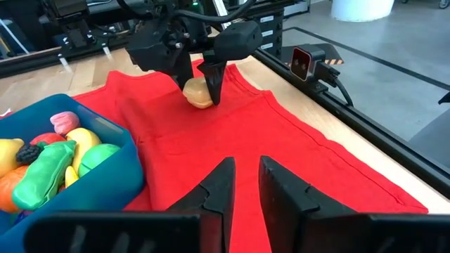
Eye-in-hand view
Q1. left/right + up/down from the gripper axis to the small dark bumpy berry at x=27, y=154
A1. left 8.8 in / down 2.1 in

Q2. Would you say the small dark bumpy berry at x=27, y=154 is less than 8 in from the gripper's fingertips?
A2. no

